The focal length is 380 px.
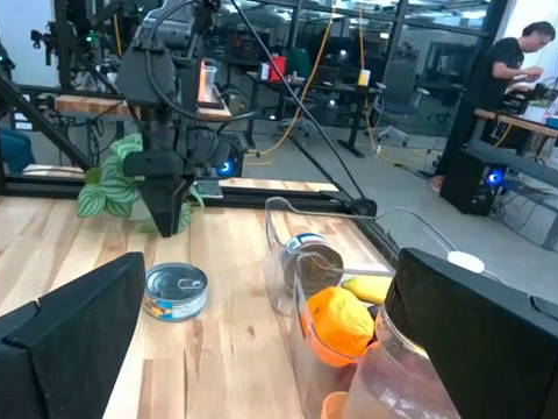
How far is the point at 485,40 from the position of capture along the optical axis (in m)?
4.480

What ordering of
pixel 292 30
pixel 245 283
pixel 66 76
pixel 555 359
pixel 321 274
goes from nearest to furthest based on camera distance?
pixel 555 359 < pixel 321 274 < pixel 245 283 < pixel 66 76 < pixel 292 30

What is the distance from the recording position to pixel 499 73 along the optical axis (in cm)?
324.9

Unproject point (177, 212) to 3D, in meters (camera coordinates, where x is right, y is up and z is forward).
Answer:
(-0.137, -0.004, 0.497)

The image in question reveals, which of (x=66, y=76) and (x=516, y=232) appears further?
(x=516, y=232)

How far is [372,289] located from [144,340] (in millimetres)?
271

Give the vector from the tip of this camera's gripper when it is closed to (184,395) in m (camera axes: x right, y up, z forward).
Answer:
(-0.096, -0.169, 0.263)

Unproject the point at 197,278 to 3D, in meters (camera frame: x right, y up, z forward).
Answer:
(-0.110, -0.092, 0.496)

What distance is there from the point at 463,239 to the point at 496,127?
4.232ft

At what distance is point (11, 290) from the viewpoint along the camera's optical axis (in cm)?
45.8

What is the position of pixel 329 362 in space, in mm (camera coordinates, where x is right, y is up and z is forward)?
(45, -140, 350)

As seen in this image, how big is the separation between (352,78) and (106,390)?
4.834 meters

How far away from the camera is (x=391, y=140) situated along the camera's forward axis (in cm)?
499.4

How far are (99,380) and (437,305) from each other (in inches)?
3.08

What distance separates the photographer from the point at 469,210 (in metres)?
3.254

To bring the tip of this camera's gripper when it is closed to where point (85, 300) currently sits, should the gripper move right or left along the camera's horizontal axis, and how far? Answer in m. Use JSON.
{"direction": "left", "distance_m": 0.038}

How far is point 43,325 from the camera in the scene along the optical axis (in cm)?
6.1

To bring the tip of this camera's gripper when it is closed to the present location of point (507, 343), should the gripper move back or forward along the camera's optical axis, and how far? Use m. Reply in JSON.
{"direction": "back", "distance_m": 0.036}

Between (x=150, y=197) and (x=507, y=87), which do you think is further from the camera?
(x=507, y=87)

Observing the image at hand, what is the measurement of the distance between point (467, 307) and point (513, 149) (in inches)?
155.67

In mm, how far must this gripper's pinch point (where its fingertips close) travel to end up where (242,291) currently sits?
454

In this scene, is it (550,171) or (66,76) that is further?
(550,171)

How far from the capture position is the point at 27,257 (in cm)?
52.5

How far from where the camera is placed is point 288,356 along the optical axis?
449 millimetres

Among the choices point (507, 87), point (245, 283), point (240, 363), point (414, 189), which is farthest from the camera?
point (414, 189)

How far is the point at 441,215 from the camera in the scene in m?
3.167

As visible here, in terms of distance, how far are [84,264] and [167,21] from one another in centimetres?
35.9
